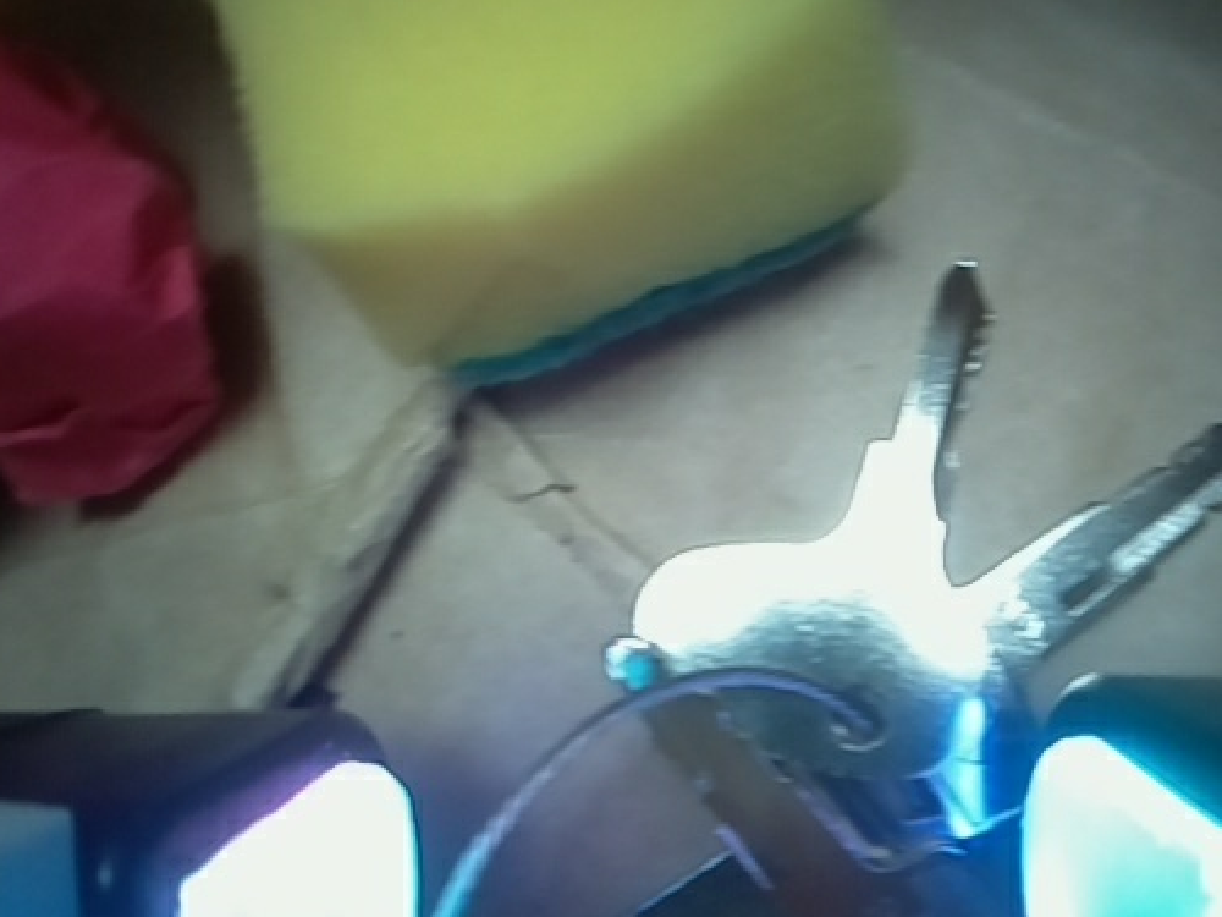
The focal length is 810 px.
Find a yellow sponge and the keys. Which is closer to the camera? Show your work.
Yellow sponge: at (546, 101), depth ≈ 5.3 cm
Keys: at (915, 588), depth ≈ 7.8 cm
Comparison: 5.3 < 7.8
Closer: yellow sponge
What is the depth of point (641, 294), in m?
0.07
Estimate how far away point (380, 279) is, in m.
0.06
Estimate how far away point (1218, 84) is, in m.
0.08
